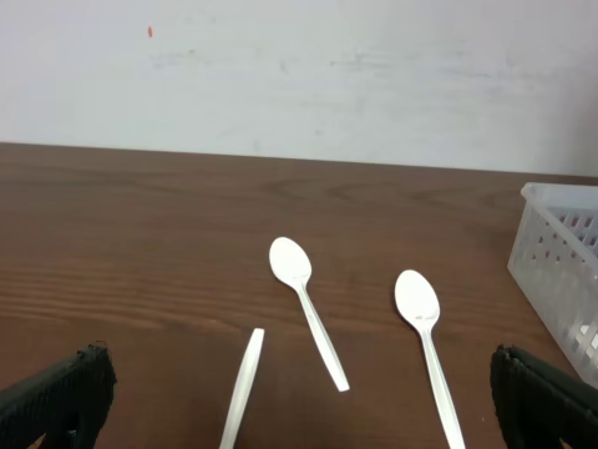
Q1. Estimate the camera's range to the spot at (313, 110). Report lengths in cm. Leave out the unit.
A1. 56.9

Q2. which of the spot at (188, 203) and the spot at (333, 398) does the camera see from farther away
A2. spot at (188, 203)

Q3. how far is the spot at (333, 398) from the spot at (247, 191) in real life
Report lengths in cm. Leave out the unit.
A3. 30.8

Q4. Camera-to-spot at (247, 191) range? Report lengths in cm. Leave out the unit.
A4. 52.4

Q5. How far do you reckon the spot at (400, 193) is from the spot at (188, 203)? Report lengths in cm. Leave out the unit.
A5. 27.4

